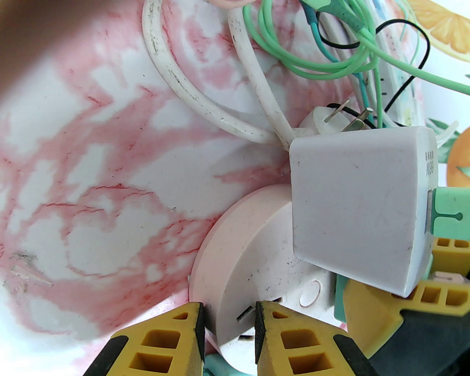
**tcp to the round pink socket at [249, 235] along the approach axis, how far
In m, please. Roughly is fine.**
0.01

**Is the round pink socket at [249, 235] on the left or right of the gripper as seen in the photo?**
right

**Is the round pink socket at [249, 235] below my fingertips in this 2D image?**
no

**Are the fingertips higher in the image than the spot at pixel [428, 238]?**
no

